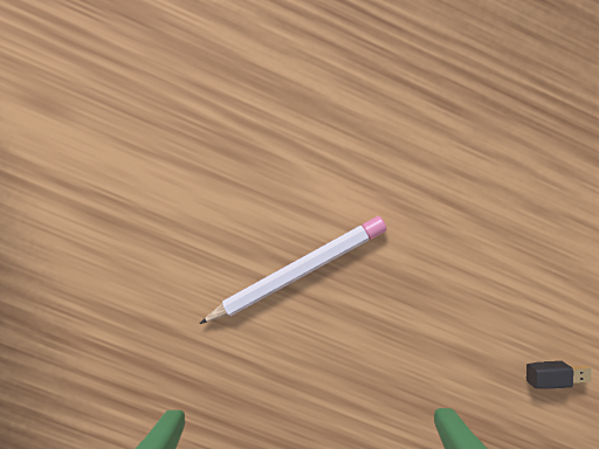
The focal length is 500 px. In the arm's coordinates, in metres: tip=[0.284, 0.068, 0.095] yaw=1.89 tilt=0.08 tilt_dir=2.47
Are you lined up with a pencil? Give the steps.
Pencil: at (298, 269)
Where the gripper would land: (291, 306)
Offset right in the image ≈ 0.003 m
Offset up in the image ≈ 0.023 m
Image right, in the arm's axes = (cos(yaw), sin(yaw)) = (cos(1.89), sin(1.89)) = (-0.314, 0.949)
Image up, in the arm's axes = (-sin(yaw), cos(yaw)) = (-0.949, -0.314)
Move = offset right × image right + offset up × image up = 0.003 × (-0.314, 0.949) + 0.023 × (-0.949, -0.314) = (-0.023, -0.004) m
New position = tip + move = (0.284, 0.068) + (-0.023, -0.004) = (0.261, 0.064) m
Length of the move = √((-0.023)² + (-0.004)²) = 0.023 m
Lined up (within 0.02 m)? 0.023 ≥ 0.02, so no
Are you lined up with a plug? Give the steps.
Plug: at (556, 374)
Where the gripper would land: (291, 306)
Offset right in the image ≈ 0.147 m
Offset up in the image ≈ -0.040 m
Image right, in the arm's axes = (cos(yaw), sin(yaw)) = (cos(1.89), sin(1.89)) = (-0.314, 0.949)
Image up, in the arm's axes = (-sin(yaw), cos(yaw)) = (-0.949, -0.314)
Move = offset right × image right + offset up × image up = 0.147 × (-0.314, 0.949) + (-0.040) × (-0.949, -0.314) = (-0.008, 0.152) m
New position = tip + move = (0.284, 0.068) + (-0.008, 0.152) = (0.276, 0.220) m
Length of the move = √((-0.008)² + 0.152²) = 0.152 m
Lined up (within 0.02 m)? 0.152 ≥ 0.02, so no
